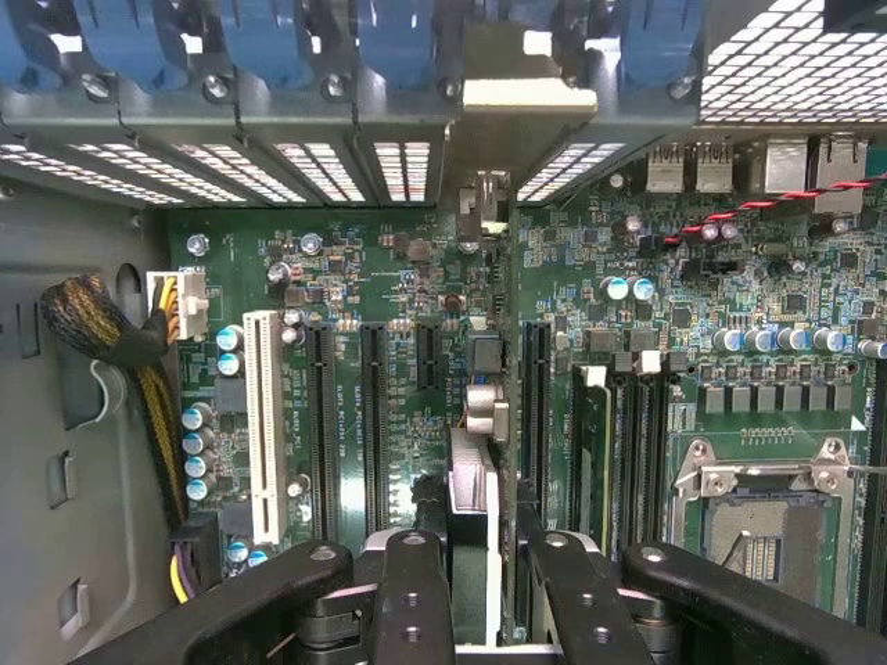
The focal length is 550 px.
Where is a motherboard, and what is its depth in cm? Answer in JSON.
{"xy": [695, 380], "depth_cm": 21.3}
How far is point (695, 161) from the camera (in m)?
0.190
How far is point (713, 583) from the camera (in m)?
0.091
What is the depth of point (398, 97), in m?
0.095
